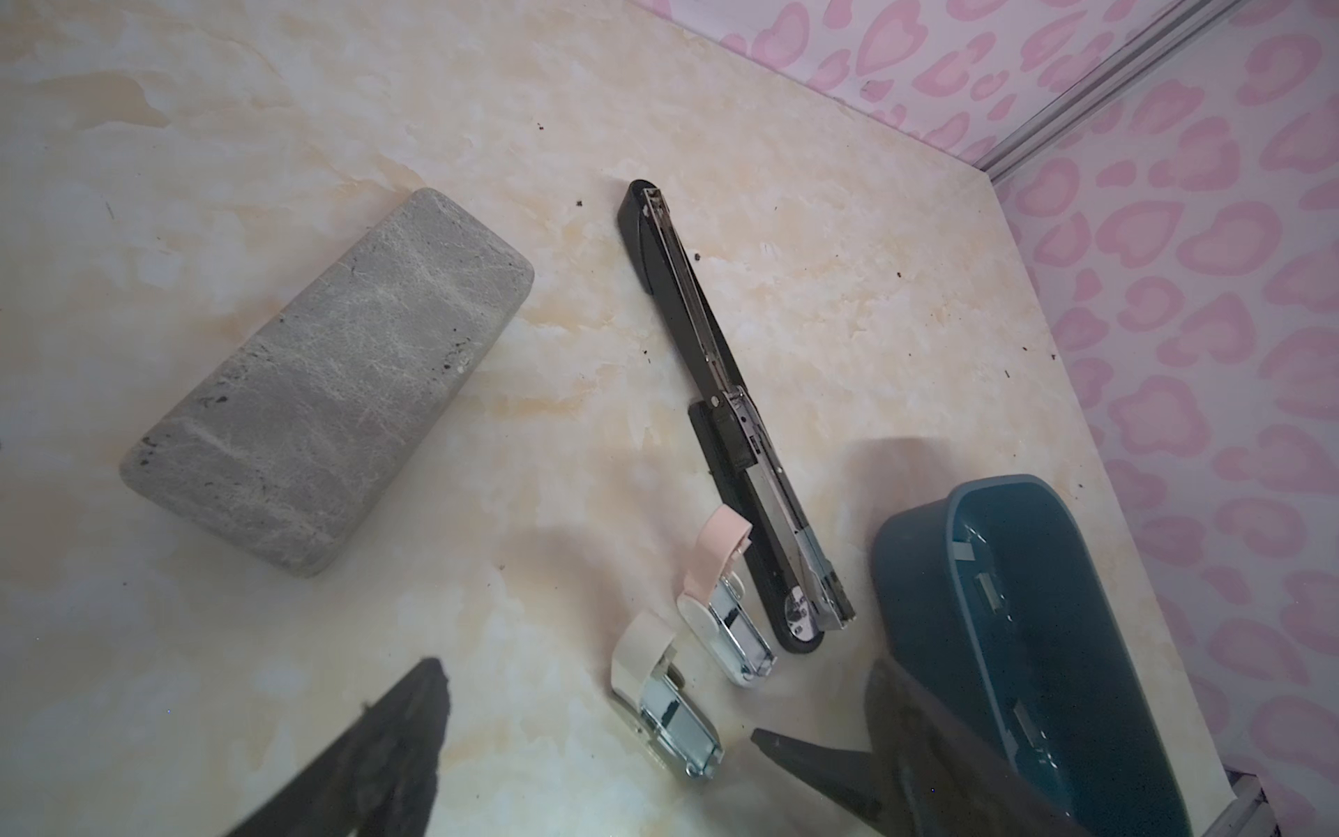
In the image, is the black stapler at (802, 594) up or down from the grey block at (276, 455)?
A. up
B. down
B
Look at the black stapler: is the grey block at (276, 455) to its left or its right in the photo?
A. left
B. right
A
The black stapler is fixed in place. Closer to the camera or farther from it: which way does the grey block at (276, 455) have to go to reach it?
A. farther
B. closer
A
